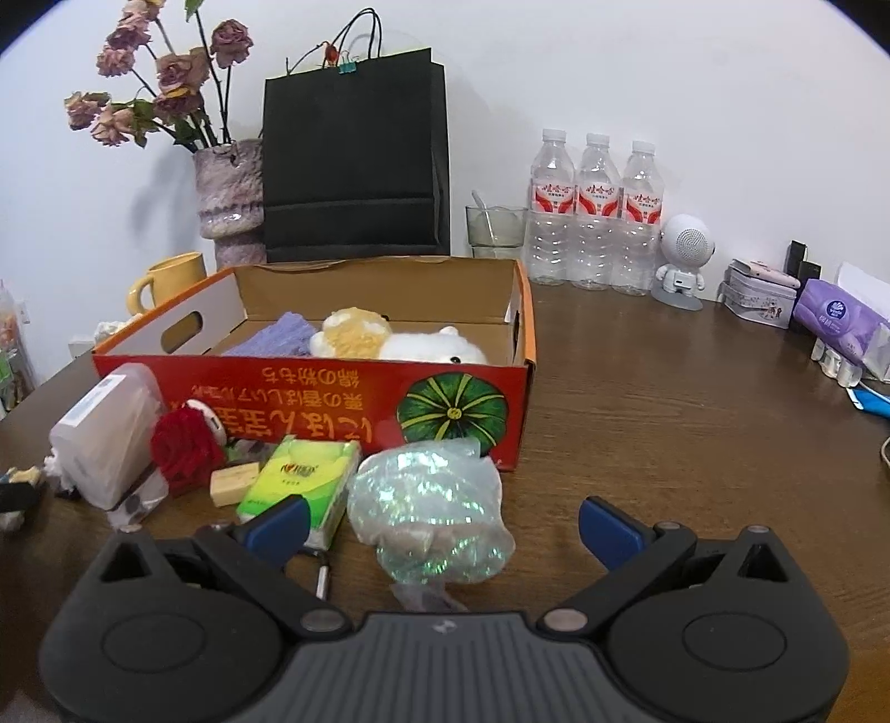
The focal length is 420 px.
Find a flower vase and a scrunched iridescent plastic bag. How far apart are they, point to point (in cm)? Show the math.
Flower vase: pixel (227, 172), depth ≈ 47.8 cm
Scrunched iridescent plastic bag: pixel (421, 500), depth ≈ 15.2 cm
Difference across the image ≈ 48.6 cm
Depth difference = 47.8 - 15.2 = 32.6 cm
Distance = sqrt(difference across the image^2 + depth difference^2) = sqrt(48.6^2 + 32.6^2) = 58.5 cm
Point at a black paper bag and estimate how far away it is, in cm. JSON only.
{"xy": [354, 147], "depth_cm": 45.0}
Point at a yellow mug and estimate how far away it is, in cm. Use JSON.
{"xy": [181, 272], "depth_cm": 48.9}
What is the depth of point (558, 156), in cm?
47.5
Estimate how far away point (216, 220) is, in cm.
51.3
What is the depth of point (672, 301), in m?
0.518
